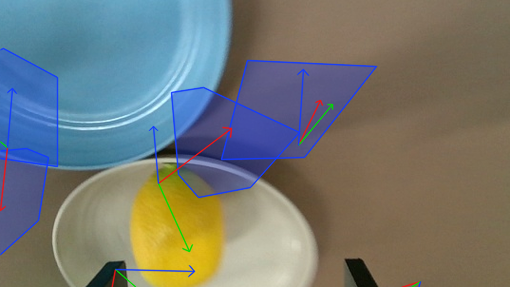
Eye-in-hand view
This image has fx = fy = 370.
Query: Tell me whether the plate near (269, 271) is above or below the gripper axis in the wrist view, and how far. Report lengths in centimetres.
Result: 7.5 centimeters down.
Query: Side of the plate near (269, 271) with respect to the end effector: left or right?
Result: Right.
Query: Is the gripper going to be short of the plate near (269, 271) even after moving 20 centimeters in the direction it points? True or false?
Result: False.
